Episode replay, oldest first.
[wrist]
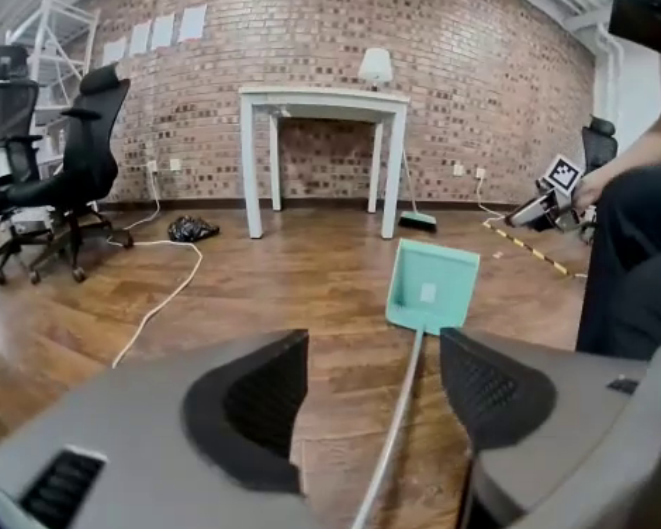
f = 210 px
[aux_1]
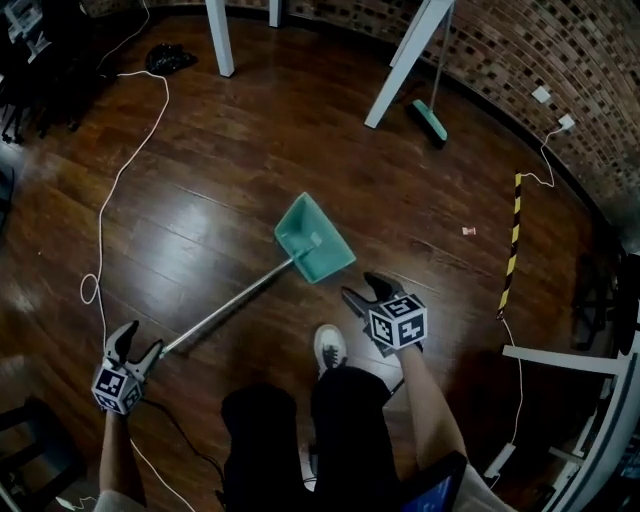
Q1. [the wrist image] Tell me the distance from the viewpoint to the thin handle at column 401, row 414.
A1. 0.33 meters

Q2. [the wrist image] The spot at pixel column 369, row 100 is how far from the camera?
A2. 0.75 meters

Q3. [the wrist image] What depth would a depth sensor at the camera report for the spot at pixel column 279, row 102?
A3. 0.78 meters

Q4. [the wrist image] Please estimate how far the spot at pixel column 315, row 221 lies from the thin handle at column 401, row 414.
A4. 1.16 meters

